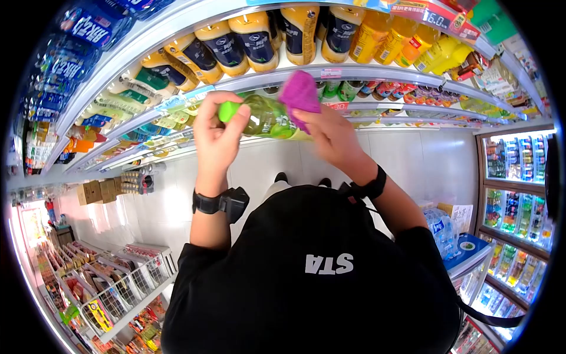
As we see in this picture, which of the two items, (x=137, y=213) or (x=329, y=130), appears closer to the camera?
(x=329, y=130)

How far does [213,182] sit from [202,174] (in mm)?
21

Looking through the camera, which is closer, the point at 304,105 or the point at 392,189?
the point at 304,105

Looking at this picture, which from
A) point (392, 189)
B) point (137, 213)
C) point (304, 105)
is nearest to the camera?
point (304, 105)

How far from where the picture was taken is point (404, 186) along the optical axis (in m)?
1.296

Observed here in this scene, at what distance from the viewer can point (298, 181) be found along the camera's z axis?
138.0 cm

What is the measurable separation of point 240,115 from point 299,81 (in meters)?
0.102

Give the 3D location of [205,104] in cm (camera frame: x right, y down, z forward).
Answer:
(-9.6, -9.1, 19.4)

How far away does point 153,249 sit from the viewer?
1334 mm

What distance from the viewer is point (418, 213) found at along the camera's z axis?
1.002ft

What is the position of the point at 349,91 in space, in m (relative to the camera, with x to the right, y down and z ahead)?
(0.210, -0.276, 0.500)

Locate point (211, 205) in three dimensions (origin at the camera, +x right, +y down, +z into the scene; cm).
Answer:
(-12.0, 4.5, 28.4)

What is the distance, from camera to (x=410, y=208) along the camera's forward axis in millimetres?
310

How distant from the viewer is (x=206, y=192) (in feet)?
0.893

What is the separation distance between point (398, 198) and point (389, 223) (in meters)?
0.065

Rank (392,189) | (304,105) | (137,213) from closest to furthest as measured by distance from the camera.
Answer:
(304,105) → (392,189) → (137,213)

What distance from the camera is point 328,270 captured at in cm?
18.2

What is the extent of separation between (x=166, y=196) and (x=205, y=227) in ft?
5.107

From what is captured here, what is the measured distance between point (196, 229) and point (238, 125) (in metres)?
0.235

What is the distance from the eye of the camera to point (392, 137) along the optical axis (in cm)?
121.1

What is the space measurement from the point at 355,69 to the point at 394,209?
1.117 ft

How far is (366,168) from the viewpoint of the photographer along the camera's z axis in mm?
292
